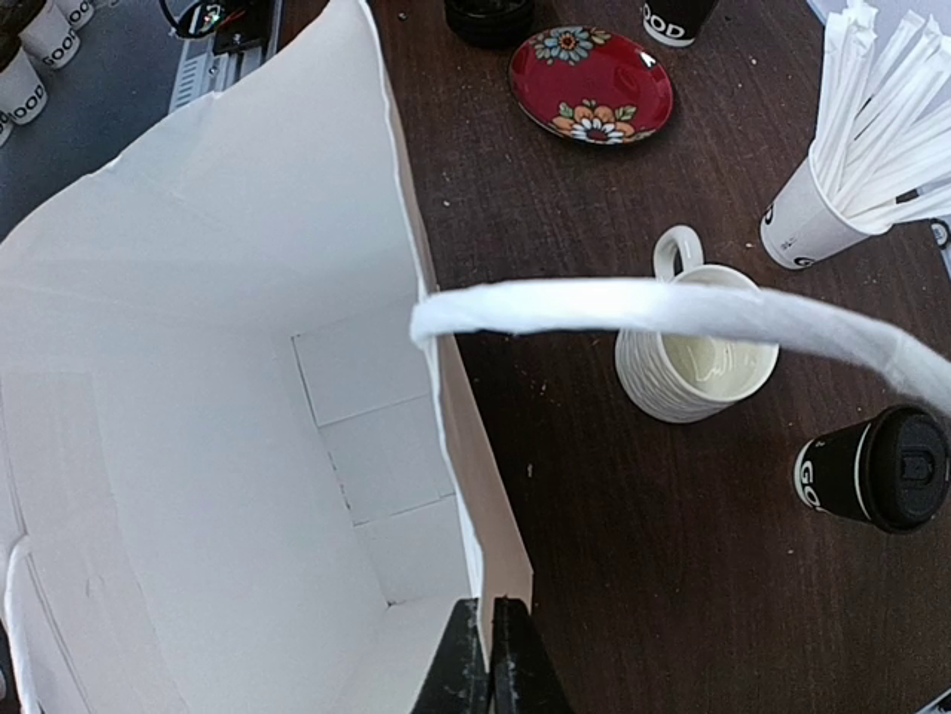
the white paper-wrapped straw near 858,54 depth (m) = 0.212
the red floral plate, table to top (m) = 0.016
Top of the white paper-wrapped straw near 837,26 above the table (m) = 0.207
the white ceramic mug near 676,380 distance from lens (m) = 0.291
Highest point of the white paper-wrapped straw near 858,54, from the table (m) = 0.214
